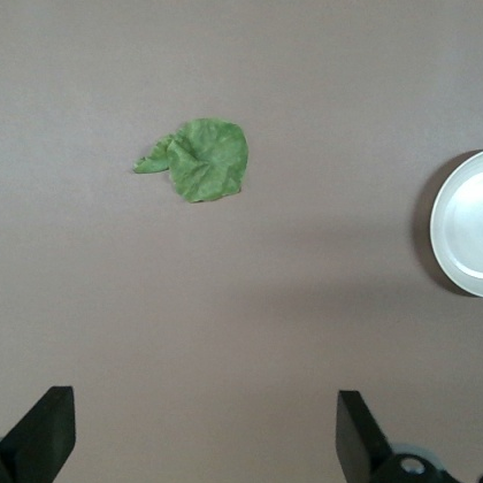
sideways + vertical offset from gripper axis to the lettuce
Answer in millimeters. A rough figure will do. Jog 29 mm to the left and 133 mm up.
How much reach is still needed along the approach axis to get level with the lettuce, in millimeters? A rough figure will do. Approximately 409 mm.
